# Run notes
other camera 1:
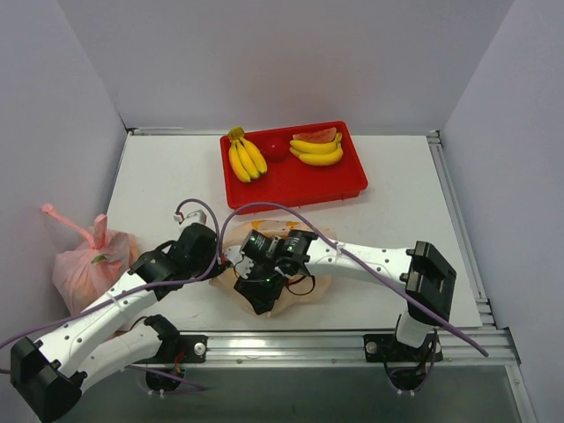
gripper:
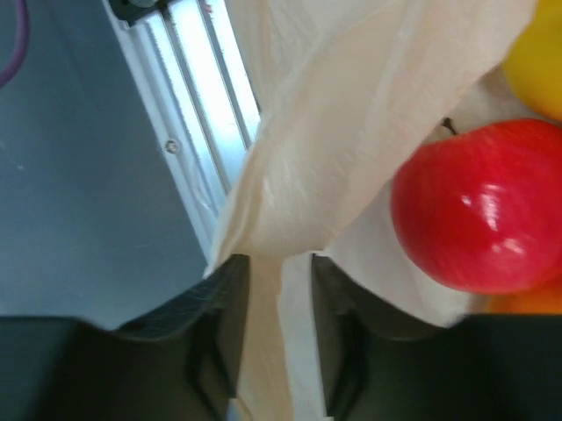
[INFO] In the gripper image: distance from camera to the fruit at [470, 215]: 0.137 m
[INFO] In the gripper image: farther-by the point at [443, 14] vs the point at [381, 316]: 0.081 m
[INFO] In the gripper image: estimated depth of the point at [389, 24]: 0.168 m
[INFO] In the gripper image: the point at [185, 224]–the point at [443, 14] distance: 0.230 m
